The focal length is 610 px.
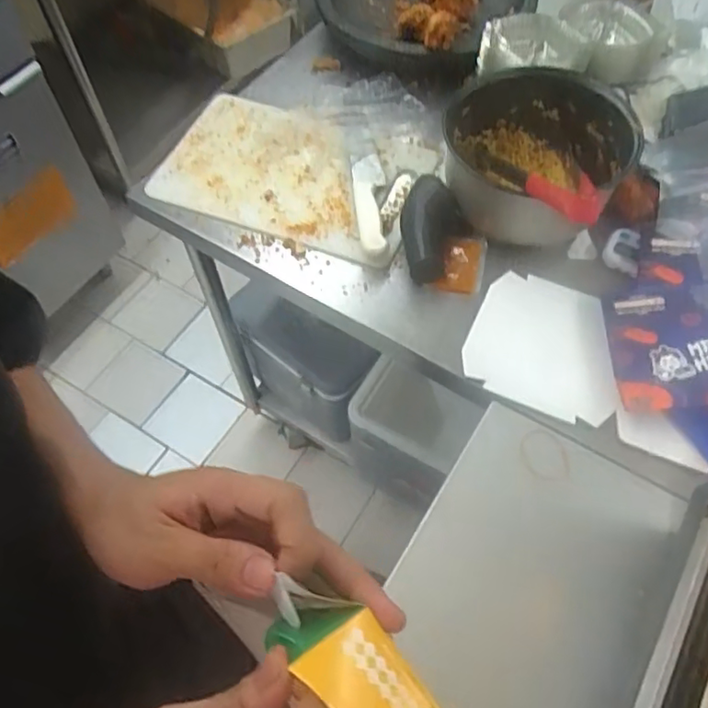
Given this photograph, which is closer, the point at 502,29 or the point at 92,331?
the point at 502,29

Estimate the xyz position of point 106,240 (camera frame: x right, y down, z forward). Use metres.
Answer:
(-0.707, -0.324, 1.732)

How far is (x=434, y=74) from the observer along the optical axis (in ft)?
3.223

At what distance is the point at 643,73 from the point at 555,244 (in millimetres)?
342

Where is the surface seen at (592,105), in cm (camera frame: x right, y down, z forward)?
(32.9, -34.3, 83.6)

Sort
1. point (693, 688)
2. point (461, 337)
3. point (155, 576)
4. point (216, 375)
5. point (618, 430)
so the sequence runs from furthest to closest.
point (216, 375)
point (461, 337)
point (618, 430)
point (693, 688)
point (155, 576)

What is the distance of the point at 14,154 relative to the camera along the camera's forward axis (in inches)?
51.57

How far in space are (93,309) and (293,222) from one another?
1.299 meters

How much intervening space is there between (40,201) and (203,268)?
0.556 metres

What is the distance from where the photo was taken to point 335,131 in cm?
93.3

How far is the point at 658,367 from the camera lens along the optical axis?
666 millimetres

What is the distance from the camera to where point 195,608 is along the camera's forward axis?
0.506m

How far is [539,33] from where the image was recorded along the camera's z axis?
0.938 m

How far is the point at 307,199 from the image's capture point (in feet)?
2.841

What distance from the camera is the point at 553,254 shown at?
0.782 metres

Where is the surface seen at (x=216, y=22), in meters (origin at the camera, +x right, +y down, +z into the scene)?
(-0.519, -1.252, 2.291)

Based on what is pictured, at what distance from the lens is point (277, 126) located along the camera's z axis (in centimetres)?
93.4

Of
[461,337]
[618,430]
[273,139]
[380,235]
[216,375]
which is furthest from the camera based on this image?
[216,375]

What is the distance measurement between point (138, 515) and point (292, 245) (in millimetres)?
581

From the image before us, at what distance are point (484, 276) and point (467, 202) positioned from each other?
10.3 cm

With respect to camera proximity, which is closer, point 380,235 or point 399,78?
point 380,235

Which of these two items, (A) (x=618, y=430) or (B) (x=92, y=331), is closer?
(A) (x=618, y=430)

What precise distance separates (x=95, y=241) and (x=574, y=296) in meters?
1.414
